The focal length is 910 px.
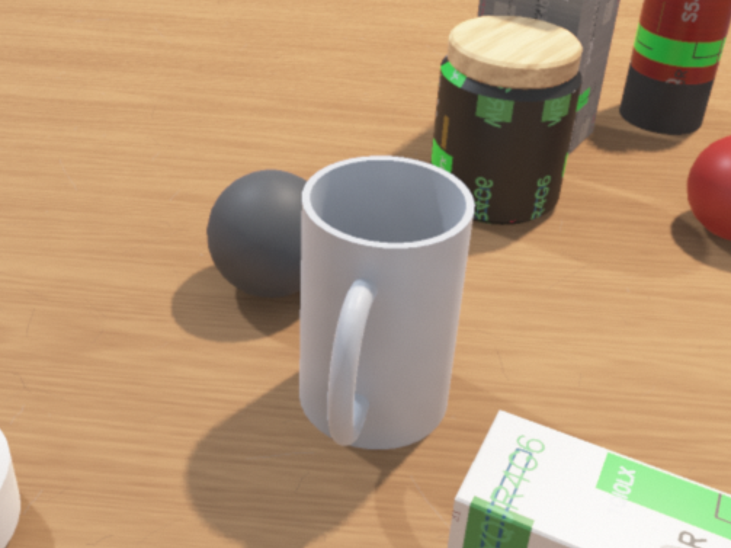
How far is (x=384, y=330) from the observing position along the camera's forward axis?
0.366 meters

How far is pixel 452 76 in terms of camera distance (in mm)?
517

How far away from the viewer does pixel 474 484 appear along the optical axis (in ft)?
0.887

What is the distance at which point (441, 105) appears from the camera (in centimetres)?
53.4

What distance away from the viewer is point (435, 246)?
347 millimetres

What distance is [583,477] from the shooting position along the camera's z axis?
275 millimetres

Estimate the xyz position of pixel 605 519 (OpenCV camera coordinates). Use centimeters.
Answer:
(6.7, 6.8, 26.3)

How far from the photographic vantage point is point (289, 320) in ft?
1.550

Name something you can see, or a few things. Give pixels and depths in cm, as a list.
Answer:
- ball (259, 233): 44.2 cm
- mug (393, 291): 35.4 cm

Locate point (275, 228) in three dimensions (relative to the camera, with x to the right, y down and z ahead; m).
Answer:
(-0.044, -0.022, 0.443)

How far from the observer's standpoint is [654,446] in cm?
41.6
